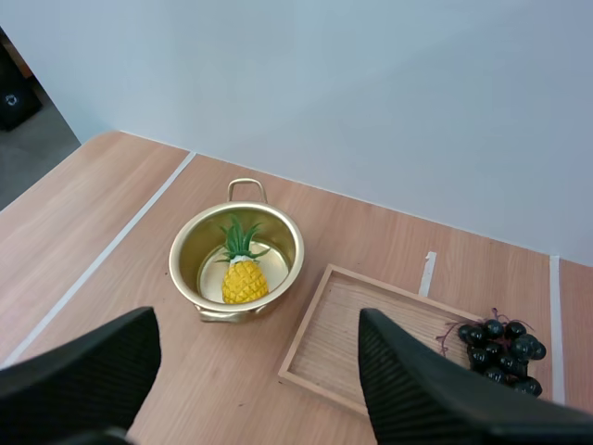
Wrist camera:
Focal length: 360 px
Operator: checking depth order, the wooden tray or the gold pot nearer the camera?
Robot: The wooden tray.
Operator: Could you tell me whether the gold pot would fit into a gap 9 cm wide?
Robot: No.
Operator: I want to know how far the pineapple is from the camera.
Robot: Around 43 cm.
